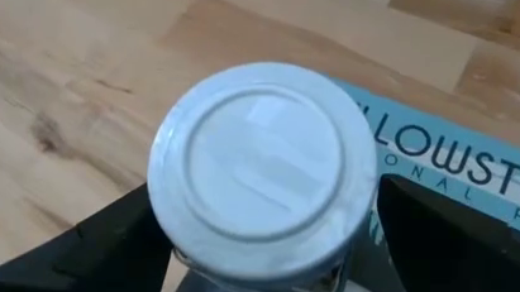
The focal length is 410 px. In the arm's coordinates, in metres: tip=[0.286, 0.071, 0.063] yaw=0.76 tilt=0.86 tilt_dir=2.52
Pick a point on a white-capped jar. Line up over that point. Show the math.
White-capped jar: pixel (263, 172)
Where the gripper would land: (283, 192)
Gap right in the image ≈ -0.001 m
Gap up in the image ≈ -0.005 m (measured parallel to the ground, though from here the point appears above the landing spot)
Image right, in the arm's axes = (cos(yaw), sin(yaw)) = (cos(0.76), sin(0.76)) = (0.725, 0.689)
Image up, in the arm's axes = (-sin(yaw), cos(yaw)) = (-0.689, 0.725)
Move = gap right × image right + gap up × image up = -0.001 × (0.725, 0.689) + (-0.005) × (-0.689, 0.725) = (0.003, -0.004) m
Target = tip + move = (0.286, 0.071) + (0.003, -0.004) = (0.289, 0.067) m
Length of the move = √(0.003² + (-0.004)²) = 0.005 m
Lined up already (within 0.02 m)? 0.005 < 0.02, so yes
